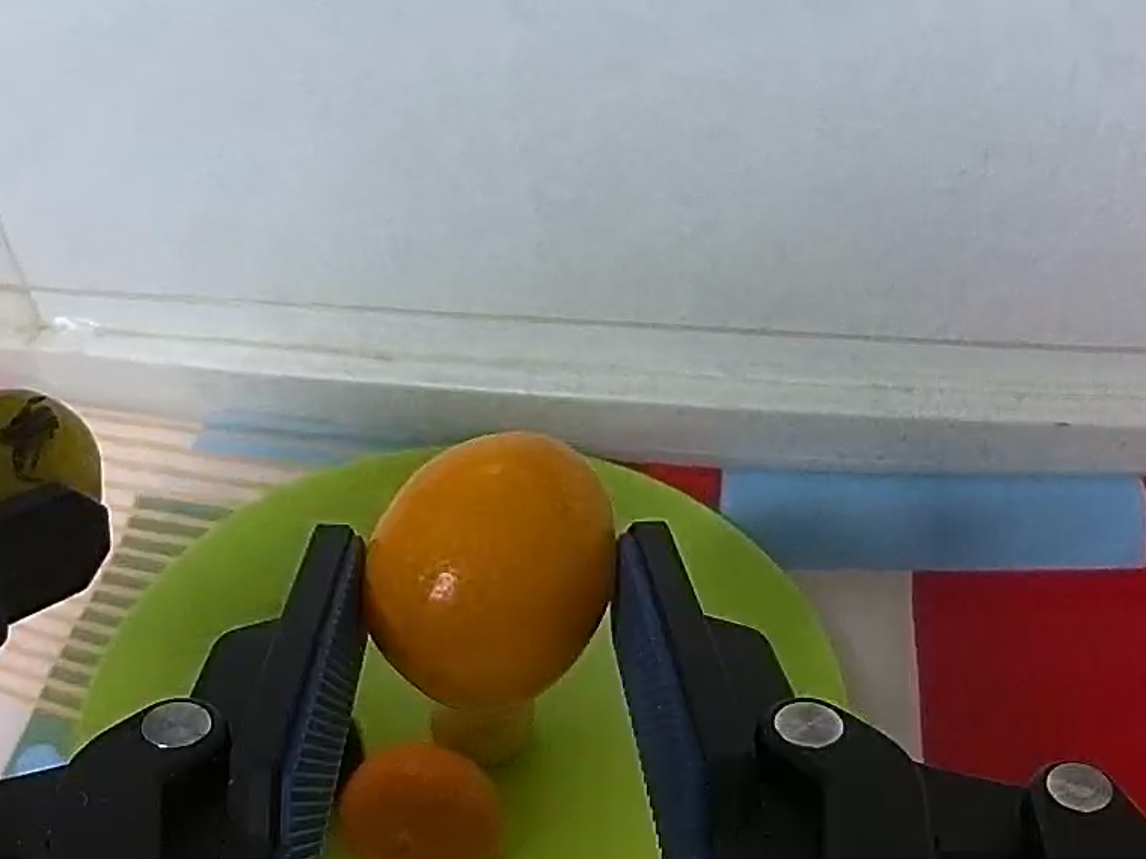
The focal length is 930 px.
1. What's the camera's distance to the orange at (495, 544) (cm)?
About 10.4 cm.
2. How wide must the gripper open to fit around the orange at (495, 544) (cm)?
About 3.0 cm.
